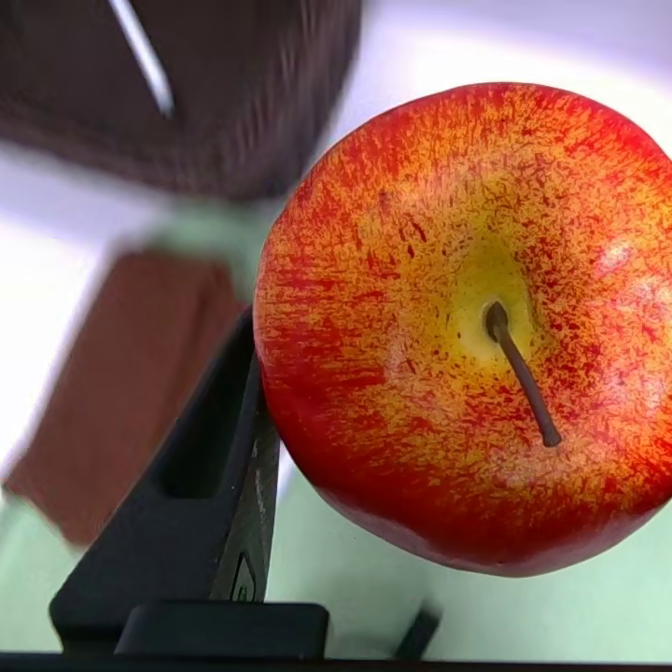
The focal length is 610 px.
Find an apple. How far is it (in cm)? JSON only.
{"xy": [496, 304], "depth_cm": 8.6}
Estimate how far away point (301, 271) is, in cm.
8.7
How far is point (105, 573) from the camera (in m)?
0.070
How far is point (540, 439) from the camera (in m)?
0.081
